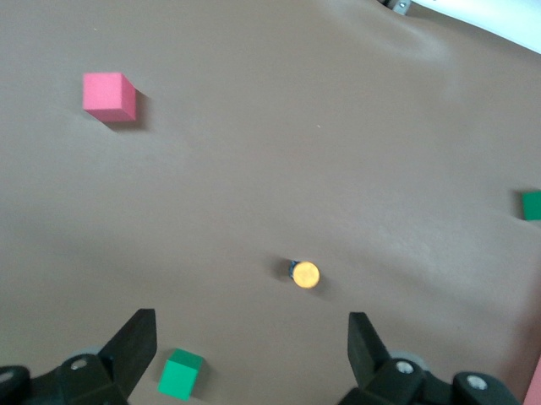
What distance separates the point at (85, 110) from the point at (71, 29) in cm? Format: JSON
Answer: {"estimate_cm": 18.7}
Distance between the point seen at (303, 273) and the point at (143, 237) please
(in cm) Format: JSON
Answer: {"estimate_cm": 27.9}
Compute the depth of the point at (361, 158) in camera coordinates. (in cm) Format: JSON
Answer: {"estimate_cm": 57.6}
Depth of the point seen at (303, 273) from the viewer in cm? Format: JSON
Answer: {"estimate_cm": 48.4}
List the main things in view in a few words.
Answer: Pink and green blocks, small yellow-topped round object, black gripper fingers, grey surface
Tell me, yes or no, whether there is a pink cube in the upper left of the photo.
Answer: Yes, there is a pink cube in the upper left.
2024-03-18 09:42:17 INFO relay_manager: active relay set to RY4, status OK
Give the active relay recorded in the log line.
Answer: The active relay is RY4.
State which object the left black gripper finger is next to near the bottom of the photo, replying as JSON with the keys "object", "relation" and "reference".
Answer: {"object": "left black gripper finger", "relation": "next to", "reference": "green block"}
